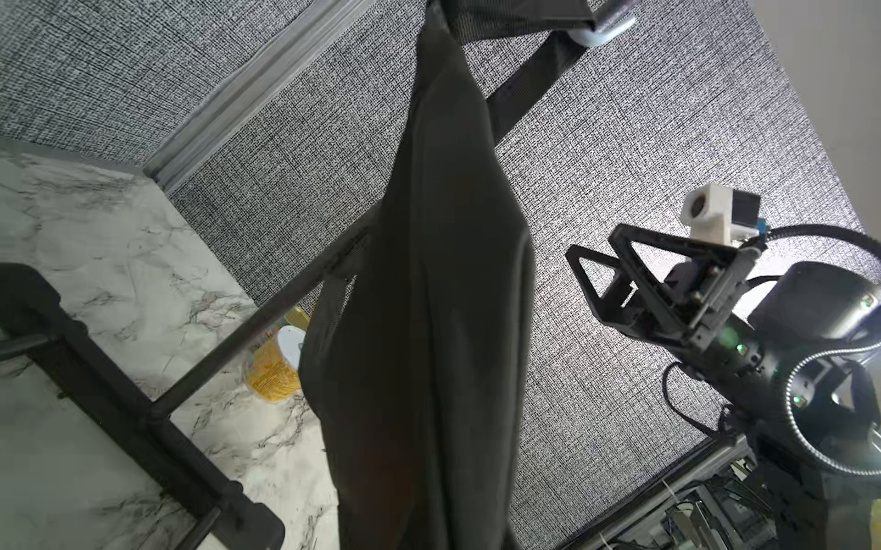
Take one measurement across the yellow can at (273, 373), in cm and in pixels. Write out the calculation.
True span ≈ 8.4 cm
Edge pixels: (271, 401), (277, 331)
Span in the image = √((277 - 271)² + (401 - 331)²) = 70 px
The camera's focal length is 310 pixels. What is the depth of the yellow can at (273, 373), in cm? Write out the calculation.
Distance = focal length × true span / span in the image = 310 × 8.4 / 70 = 37.2 cm
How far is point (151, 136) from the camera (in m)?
0.448
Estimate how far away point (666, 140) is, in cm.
53.2
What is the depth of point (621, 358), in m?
0.588
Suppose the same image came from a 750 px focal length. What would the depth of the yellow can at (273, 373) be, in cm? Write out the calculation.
Distance = focal length × true span / span in the image = 750 × 8.4 / 70 = 90.0 cm
